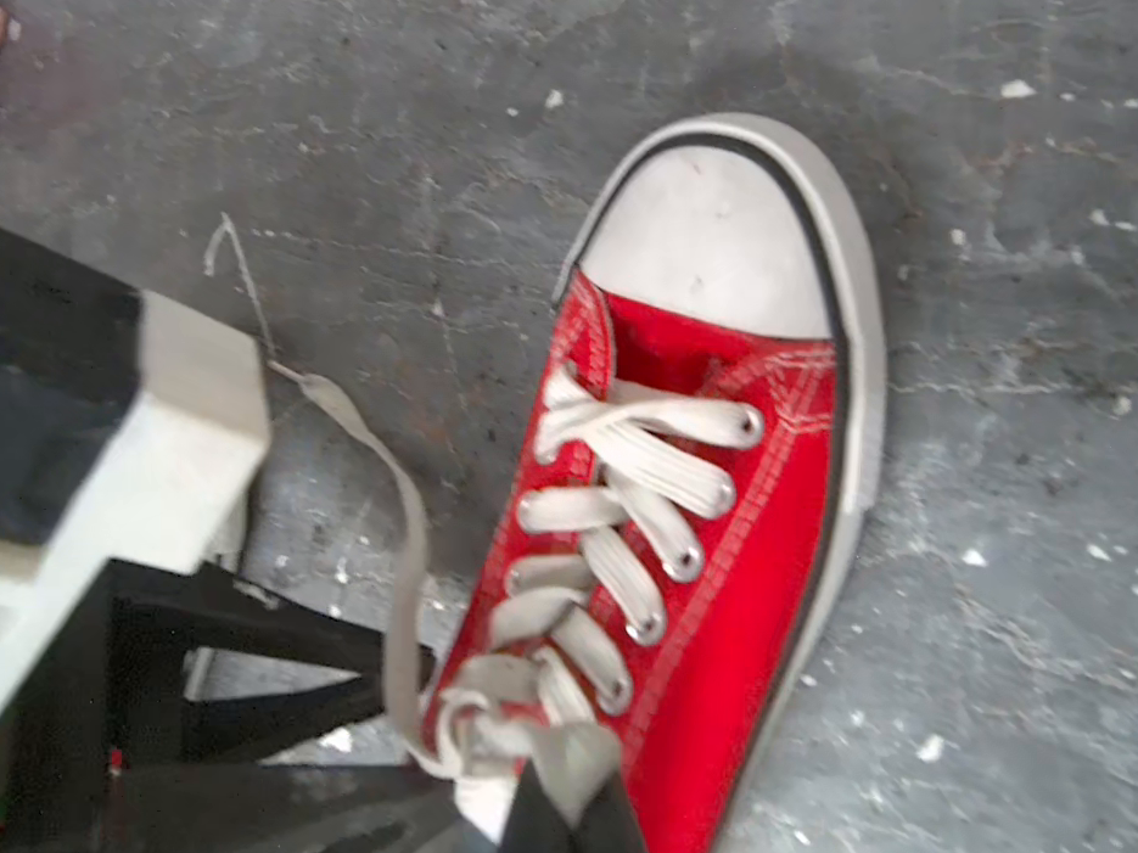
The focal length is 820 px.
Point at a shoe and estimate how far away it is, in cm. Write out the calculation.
Pixel: (696, 475)
Endpoints: (491, 548), (794, 685)
Apparent size = sqrt((794 - 491)^2 + (685 - 548)^2) = 333 px
Actual size: about 8.0 cm
Distance = focal length * actual size / apparent size = 820 * 8.0 / 333 = 19.7 cm
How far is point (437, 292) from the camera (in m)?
0.286
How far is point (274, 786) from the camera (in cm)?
16.7
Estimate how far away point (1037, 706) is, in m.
0.195
